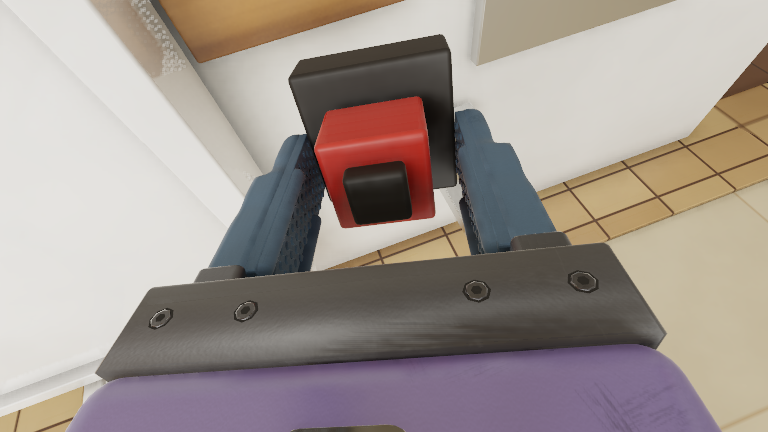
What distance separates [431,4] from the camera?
24.4cm

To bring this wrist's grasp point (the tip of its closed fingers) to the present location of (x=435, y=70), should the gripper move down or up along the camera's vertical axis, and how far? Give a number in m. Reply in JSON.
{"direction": "up", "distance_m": 0.024}

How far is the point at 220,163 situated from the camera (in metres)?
0.210

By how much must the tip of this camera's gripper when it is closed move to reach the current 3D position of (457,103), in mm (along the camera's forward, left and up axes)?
(177, -69, 78)

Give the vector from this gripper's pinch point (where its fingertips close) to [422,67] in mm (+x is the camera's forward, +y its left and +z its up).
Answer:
(-28, -13, 25)

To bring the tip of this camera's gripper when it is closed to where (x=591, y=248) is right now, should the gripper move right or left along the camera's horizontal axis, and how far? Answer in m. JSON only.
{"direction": "right", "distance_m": 0.038}

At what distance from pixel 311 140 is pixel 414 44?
5.4cm

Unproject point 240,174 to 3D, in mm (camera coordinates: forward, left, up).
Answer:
(244, 101, 29)

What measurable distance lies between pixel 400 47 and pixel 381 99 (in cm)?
2.0

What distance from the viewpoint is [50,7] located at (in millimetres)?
126

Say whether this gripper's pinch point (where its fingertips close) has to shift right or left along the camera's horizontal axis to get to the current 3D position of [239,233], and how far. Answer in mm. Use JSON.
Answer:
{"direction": "left", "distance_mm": 42}

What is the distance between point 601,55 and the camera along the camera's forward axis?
1.117 ft

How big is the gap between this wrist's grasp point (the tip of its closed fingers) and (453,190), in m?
0.182

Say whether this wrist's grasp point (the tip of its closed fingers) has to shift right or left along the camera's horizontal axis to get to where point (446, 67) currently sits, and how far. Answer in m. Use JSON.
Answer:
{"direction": "right", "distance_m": 0.022}

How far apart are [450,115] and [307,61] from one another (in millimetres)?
60

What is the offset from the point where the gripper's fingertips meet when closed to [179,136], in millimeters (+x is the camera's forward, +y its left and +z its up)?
(32, 108, 14)

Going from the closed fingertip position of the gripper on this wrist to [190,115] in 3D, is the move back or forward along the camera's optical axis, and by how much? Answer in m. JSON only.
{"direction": "forward", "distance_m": 0.038}

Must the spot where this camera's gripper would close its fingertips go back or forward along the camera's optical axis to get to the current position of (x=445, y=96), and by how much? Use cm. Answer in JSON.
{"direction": "back", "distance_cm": 2.1}

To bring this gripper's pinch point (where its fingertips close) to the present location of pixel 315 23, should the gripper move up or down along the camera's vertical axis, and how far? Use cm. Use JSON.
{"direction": "up", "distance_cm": 8.5}

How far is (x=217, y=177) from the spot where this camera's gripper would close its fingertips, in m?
0.120
